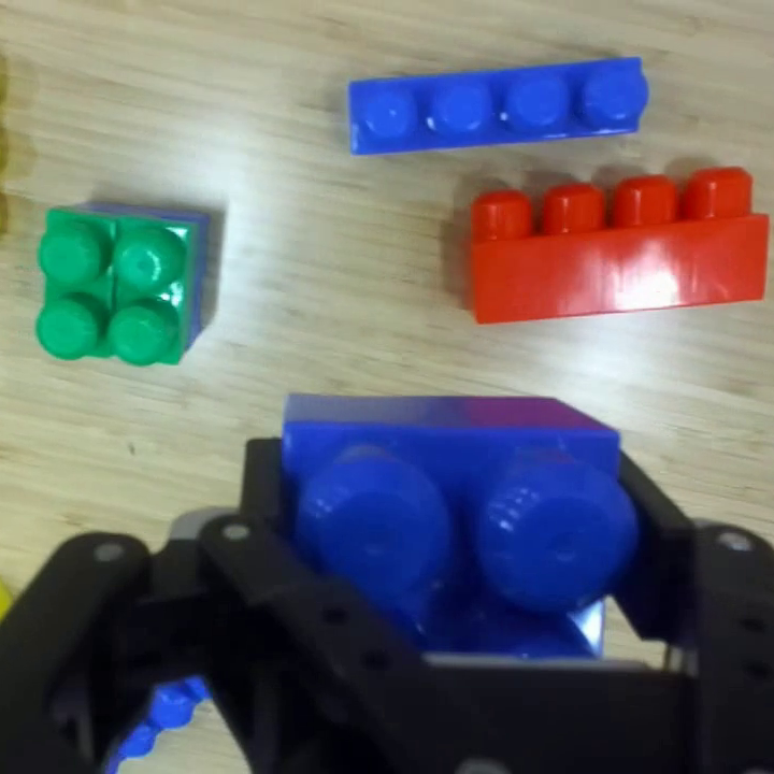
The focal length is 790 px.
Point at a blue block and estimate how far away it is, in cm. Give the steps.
Pixel: (554, 100)
Edge pixels: (349, 119), (647, 94)
Size in pixels = √((647 − 349)² + (119 − 94)²) = 299 px
Actual size ≈ 12.5 cm
Depth = focal length × actual size / size in pixels = 790 × 12.5 / 299 = 33.0 cm
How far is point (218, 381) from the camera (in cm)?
42.4
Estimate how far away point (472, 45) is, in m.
0.363
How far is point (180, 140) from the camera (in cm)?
38.5
